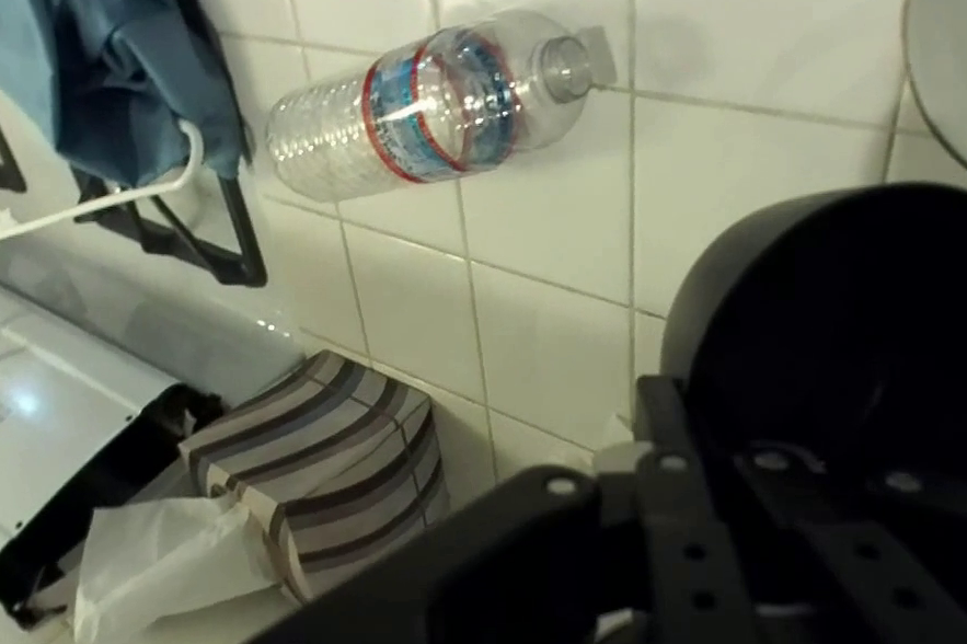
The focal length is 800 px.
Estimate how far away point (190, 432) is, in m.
0.59
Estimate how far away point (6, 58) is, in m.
0.50
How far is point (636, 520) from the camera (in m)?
0.11
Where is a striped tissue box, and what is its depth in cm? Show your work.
Location: (320, 453)
Edge pixels: (255, 517), (431, 402)
Apparent size = √((431 - 255)² + (517 - 402)²) = 210 px
Real size ≈ 13.6 cm
Depth = focal length × real size / apparent size = 800 × 13.6 / 210 = 51.8 cm
